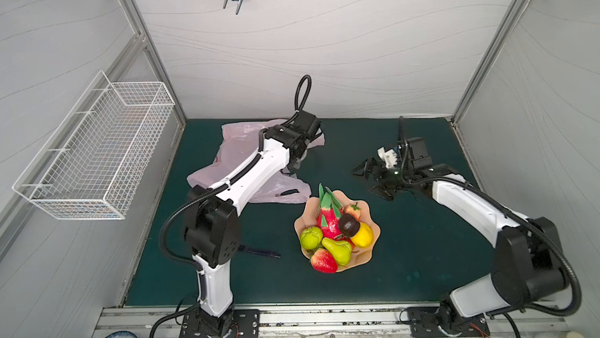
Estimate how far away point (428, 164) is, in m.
0.71
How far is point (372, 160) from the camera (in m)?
0.80
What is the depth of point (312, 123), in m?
0.72
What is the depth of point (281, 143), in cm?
61.2
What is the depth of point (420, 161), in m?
0.70
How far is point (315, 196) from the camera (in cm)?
92.5
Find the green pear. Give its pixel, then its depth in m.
(341, 251), 0.804 m
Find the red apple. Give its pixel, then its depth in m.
(321, 259), 0.770 m
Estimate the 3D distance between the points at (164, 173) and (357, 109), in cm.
83.4
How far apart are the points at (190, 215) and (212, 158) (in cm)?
62.7
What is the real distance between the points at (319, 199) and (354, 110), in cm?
48.3
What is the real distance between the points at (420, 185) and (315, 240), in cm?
33.5
